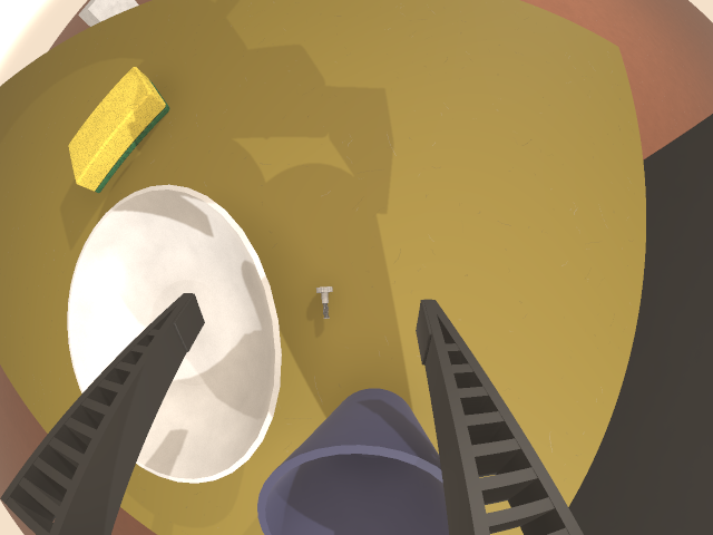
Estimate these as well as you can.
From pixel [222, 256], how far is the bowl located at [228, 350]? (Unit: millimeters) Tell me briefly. They're about 60 mm apart.
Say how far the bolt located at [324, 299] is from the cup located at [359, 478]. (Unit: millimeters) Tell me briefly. Roughly 106 mm in a straight line.
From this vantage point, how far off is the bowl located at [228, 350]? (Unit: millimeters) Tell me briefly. It's roughly 178 mm from the lens.
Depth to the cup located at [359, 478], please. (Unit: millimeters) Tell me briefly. Maybe 139 mm.
